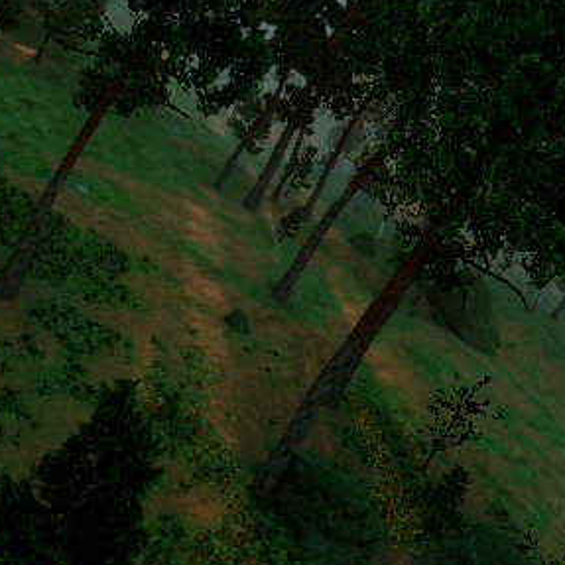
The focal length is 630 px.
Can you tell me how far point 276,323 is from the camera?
4179 centimetres

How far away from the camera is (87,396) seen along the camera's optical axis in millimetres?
26853

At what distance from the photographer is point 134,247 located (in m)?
38.9

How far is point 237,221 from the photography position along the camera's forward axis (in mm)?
52319

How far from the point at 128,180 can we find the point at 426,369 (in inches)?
1015

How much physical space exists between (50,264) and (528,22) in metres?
24.5

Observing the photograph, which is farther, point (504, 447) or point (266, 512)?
point (504, 447)

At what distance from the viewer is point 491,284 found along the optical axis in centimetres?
7060

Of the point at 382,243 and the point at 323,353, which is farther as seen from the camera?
the point at 382,243

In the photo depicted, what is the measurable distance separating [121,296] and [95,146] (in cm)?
1692

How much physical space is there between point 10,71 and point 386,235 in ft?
138

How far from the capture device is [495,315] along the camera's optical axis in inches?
2573

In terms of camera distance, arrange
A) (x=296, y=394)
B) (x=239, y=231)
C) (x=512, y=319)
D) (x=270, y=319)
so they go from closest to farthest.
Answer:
(x=296, y=394) < (x=270, y=319) < (x=239, y=231) < (x=512, y=319)

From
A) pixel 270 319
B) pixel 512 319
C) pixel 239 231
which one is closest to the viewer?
pixel 270 319

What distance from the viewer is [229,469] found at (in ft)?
94.4

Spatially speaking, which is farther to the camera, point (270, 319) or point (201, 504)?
point (270, 319)

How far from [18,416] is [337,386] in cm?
1775

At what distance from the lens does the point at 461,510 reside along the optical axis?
34953 millimetres

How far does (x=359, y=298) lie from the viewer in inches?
2217

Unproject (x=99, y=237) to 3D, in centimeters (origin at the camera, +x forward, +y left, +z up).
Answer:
(3725, 1047, 293)

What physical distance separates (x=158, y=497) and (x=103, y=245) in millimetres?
16127

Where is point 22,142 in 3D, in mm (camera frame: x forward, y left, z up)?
(39454, 16192, 8990)

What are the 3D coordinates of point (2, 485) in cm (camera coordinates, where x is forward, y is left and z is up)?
(1294, 508, -351)
